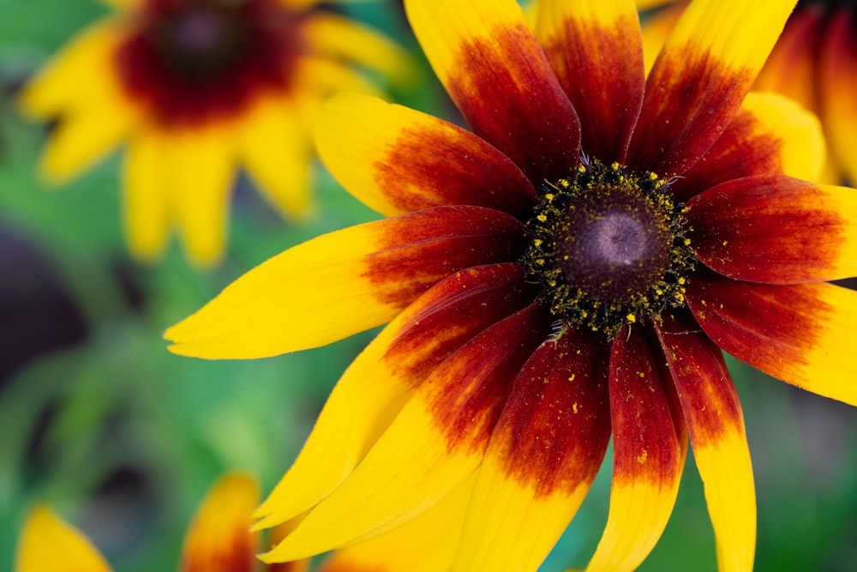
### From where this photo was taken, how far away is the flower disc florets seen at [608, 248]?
Approx. 147 mm.

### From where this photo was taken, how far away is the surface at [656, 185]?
Approx. 153 mm.

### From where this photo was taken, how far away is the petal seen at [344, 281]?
Approx. 147 mm.

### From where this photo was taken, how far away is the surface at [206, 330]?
Approx. 144 mm.

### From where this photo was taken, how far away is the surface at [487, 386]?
Approx. 151 mm.

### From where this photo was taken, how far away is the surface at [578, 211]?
Approx. 151 mm.

